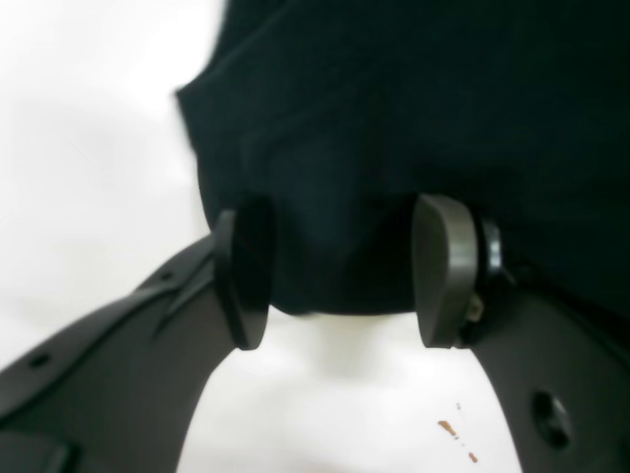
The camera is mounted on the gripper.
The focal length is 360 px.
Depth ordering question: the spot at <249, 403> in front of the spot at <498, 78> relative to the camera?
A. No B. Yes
A
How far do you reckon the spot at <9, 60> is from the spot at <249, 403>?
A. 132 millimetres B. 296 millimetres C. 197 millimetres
C
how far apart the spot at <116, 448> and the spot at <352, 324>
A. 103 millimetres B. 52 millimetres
A
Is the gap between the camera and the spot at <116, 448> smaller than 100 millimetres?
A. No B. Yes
B
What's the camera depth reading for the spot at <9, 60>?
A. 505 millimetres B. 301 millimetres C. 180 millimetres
C
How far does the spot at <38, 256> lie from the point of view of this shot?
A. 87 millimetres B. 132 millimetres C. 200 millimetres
C
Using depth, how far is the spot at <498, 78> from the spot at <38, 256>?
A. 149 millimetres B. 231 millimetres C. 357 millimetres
B
